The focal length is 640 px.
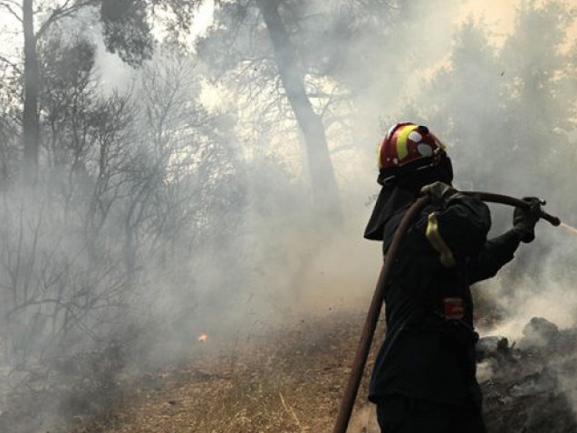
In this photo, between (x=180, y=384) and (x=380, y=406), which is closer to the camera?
(x=380, y=406)

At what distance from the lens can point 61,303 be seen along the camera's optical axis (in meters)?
8.26

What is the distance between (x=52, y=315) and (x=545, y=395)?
609cm

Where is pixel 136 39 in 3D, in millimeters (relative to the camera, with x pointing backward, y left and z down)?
(-15213, 3462, -4061)

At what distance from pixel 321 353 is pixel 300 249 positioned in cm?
823

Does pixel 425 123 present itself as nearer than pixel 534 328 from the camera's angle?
No

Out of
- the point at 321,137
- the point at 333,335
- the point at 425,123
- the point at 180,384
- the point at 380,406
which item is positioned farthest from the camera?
the point at 321,137

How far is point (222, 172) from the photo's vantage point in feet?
50.2

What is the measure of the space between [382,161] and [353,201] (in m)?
19.8

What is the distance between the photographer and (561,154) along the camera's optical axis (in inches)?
464

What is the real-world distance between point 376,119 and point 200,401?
12381 millimetres

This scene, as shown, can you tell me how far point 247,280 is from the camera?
14.9 meters

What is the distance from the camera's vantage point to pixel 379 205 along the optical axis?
3.46 m

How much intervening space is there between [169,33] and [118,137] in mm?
6397

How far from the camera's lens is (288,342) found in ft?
35.5

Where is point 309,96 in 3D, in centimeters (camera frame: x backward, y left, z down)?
(-1977, -65, -367)

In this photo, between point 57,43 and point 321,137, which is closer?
point 57,43

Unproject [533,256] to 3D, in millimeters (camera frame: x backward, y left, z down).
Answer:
(-11198, -4409, 722)

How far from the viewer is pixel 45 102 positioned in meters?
10.8

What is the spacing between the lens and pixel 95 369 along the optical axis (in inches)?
331

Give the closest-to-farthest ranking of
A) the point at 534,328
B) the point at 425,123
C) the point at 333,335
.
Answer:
the point at 534,328
the point at 333,335
the point at 425,123

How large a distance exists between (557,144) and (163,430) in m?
8.93

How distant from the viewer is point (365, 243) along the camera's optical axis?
58.9ft
